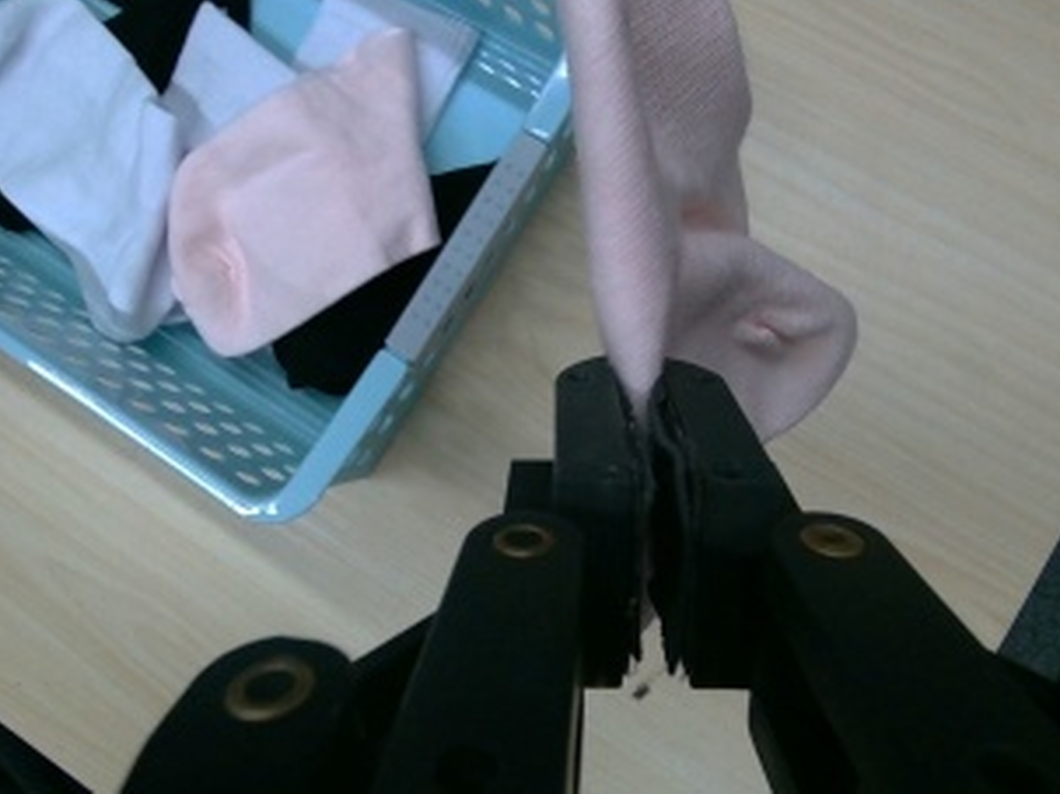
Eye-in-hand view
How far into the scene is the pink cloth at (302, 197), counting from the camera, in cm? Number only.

29

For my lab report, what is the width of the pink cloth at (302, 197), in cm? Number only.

8

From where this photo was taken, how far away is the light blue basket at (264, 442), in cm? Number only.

29

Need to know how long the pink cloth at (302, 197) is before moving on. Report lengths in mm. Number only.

110

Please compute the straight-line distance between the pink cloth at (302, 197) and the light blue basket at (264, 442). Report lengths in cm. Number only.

9

